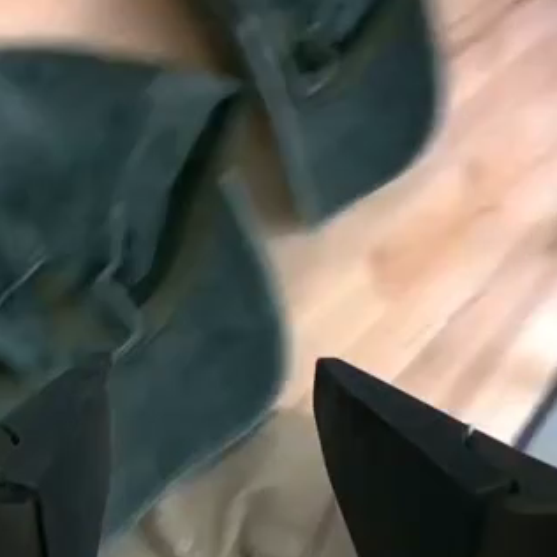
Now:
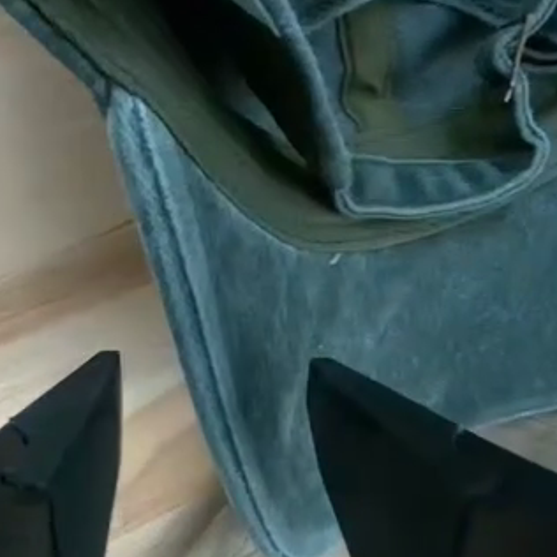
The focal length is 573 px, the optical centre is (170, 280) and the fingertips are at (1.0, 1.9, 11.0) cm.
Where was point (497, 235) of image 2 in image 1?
[139, 368]
